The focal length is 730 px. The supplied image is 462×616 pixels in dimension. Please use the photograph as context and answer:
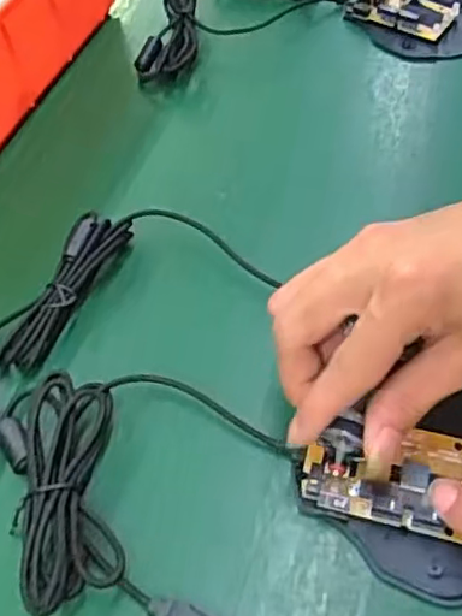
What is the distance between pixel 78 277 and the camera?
0.392m

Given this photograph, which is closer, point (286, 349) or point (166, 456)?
point (286, 349)

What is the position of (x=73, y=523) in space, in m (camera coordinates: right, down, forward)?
(-0.064, 0.087, 0.322)

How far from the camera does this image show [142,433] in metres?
0.359

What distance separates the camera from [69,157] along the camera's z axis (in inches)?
19.43

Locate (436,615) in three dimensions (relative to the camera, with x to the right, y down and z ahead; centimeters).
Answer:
(8.2, 12.0, 30.3)

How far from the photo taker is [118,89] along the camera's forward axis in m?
0.500

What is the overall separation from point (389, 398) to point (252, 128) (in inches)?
10.36

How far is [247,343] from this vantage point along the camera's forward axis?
17.88 inches

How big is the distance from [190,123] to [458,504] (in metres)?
0.312

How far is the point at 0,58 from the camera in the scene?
0.446m

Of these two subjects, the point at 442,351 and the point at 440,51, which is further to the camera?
the point at 440,51

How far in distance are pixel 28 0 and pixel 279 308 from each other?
0.921 feet

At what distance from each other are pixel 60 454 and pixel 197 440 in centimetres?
6.2

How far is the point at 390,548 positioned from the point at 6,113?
344 millimetres

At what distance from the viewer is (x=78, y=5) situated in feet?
1.644

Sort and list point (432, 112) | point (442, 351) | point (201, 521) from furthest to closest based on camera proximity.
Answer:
point (432, 112) > point (201, 521) > point (442, 351)

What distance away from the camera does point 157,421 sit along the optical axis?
36.2 centimetres

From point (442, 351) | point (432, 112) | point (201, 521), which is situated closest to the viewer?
point (442, 351)

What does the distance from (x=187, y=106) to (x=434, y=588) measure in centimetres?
33.5

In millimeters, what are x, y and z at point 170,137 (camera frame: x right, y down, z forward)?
(-43, -119, 501)

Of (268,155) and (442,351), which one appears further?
(268,155)

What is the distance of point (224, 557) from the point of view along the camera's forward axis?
324mm
